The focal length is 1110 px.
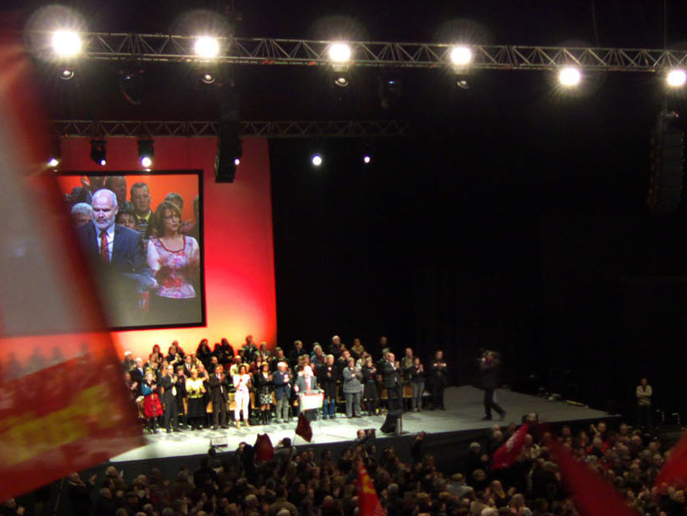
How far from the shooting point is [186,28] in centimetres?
1302

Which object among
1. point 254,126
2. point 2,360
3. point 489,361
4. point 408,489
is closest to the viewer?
point 2,360

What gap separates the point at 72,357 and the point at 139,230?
1648 cm

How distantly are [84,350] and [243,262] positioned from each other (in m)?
17.8

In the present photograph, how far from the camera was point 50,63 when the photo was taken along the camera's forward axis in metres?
12.7

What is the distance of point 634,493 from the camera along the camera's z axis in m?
11.7

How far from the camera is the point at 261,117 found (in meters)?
21.1

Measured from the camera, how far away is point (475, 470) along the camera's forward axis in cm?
1367

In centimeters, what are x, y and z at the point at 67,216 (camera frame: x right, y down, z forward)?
(-104, -16, 423)

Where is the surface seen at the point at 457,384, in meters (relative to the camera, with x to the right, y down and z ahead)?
(2.26, 2.51, 21.86)

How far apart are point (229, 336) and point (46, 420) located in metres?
17.8

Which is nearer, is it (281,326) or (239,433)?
(239,433)

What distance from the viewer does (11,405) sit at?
3.92 m

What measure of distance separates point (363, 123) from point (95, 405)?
17.5 metres

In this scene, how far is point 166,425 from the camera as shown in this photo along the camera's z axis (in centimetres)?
1809

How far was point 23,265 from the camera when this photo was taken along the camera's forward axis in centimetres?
418

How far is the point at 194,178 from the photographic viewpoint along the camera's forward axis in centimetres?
2089

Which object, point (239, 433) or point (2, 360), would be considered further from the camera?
point (239, 433)

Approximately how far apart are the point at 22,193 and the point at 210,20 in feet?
29.3

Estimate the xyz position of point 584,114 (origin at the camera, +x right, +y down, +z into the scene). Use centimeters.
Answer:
(380, -226, 1745)

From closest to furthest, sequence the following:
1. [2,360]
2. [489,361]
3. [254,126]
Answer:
1. [2,360]
2. [489,361]
3. [254,126]

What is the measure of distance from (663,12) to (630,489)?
562 centimetres

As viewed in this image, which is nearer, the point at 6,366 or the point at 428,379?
the point at 6,366
